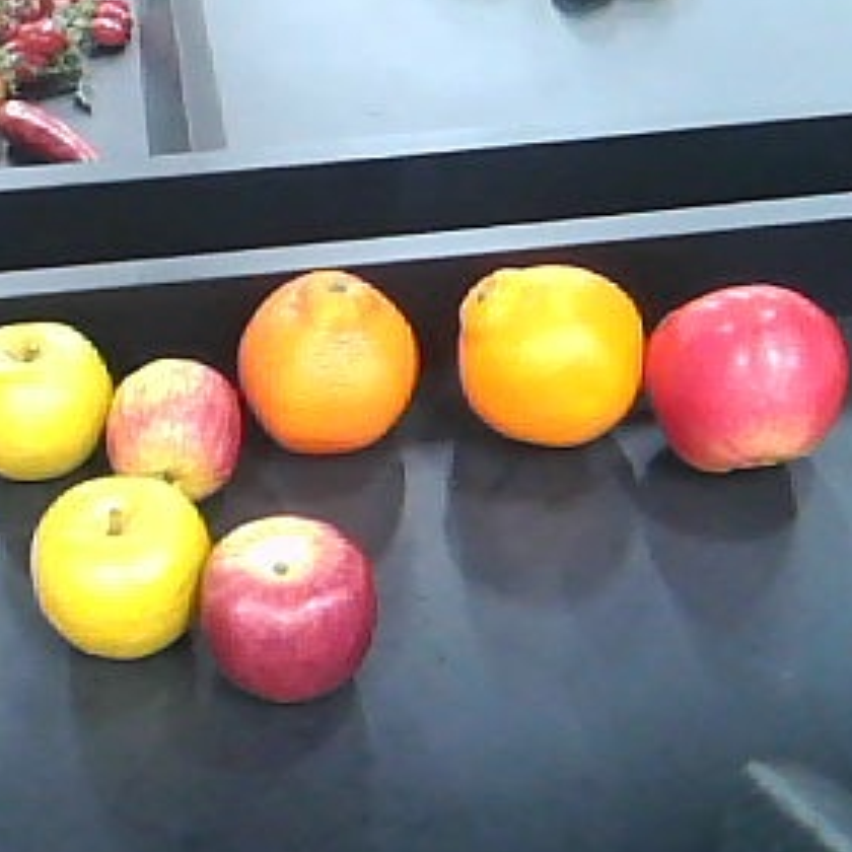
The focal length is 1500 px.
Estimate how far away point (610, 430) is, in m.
0.788
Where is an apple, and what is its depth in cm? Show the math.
Position in the image: (284, 582)
Edge pixels: (289, 515), (289, 701)
Apparent size = 701 - 515 = 186 px
True size ≈ 7.9 cm
Depth = focal length * true size / apparent size = 1500 * 7.9 / 186 = 63.7 cm
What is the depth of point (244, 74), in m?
1.085
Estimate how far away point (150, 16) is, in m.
1.155
